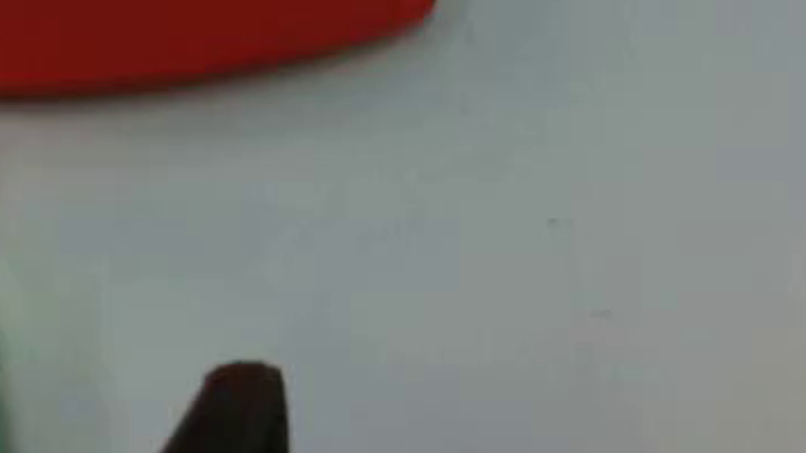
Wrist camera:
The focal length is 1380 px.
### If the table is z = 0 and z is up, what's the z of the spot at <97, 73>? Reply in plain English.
Its height is 1.8 cm.

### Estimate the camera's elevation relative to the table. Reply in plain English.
The camera is at 38.6 cm.

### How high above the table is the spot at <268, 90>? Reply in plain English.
It's 0.0 cm up.

